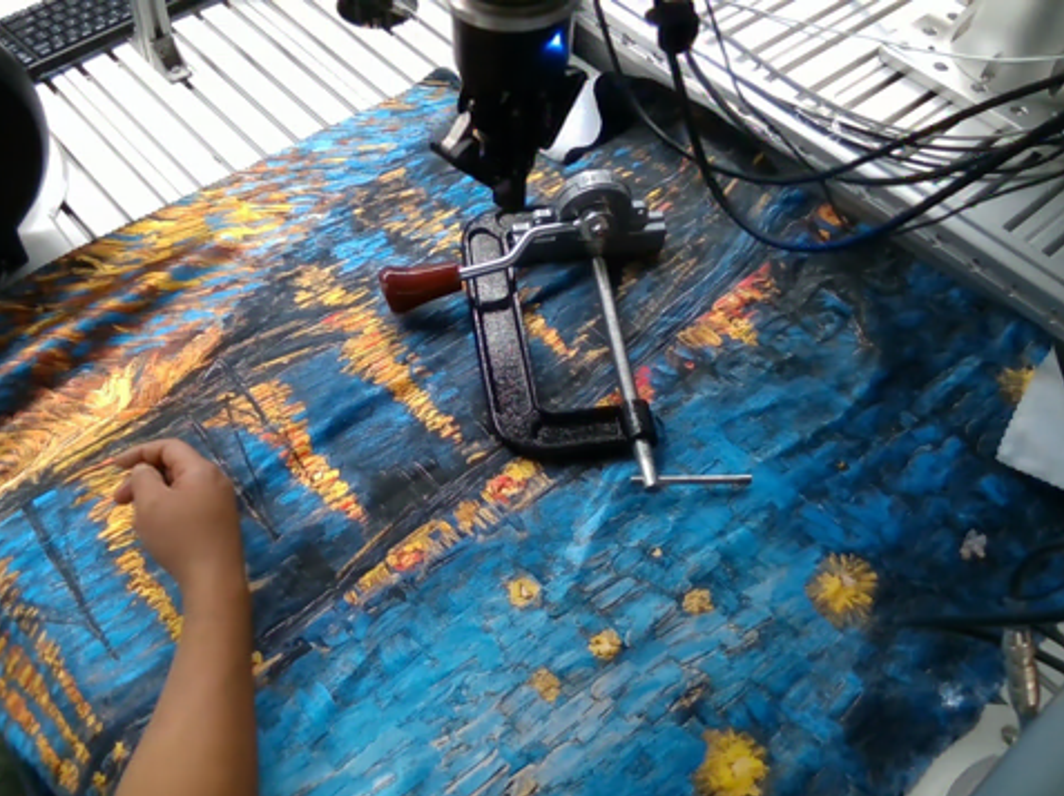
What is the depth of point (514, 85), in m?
0.635
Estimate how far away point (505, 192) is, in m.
0.737
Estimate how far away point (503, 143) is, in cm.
70.1
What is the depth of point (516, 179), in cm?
72.9
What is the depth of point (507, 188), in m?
0.736
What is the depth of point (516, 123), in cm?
67.5
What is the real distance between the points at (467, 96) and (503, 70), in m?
0.040
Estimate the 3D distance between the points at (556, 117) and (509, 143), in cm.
5.1
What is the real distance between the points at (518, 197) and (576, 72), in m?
0.094
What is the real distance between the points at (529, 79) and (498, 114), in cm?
4.2
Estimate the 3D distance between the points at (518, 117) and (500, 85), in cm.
3.9
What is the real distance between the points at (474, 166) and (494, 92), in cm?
5.1
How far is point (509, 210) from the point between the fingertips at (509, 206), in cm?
0.9
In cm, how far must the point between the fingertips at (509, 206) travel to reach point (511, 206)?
1.4
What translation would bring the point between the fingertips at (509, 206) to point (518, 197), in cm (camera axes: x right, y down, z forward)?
0.6, -0.3, -1.9
